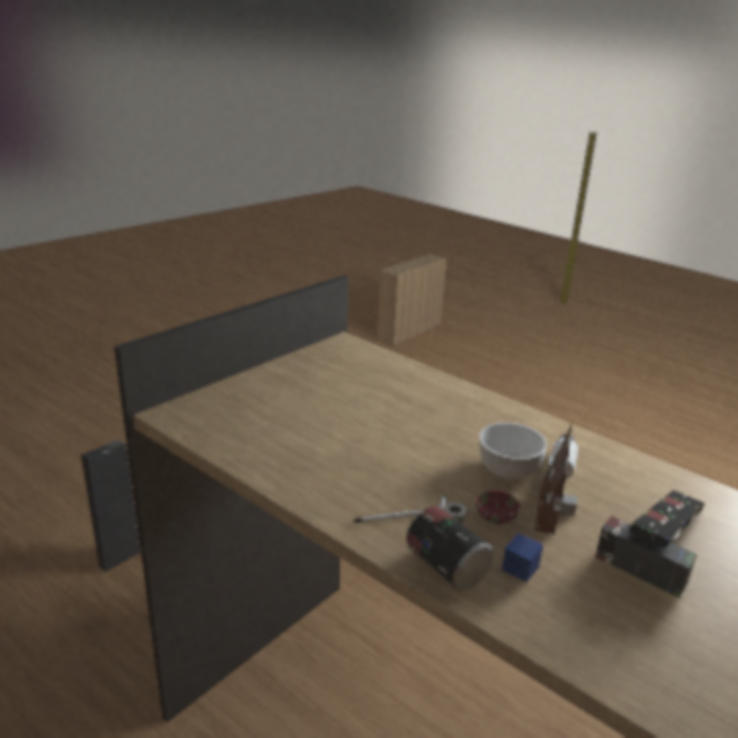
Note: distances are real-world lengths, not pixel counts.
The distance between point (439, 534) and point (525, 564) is 13.0 centimetres.
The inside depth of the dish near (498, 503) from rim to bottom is 2.2 centimetres.
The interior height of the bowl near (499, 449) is 5.3 centimetres.
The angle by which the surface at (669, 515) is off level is 16 deg.
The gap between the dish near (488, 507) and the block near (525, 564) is 5.9 centimetres.
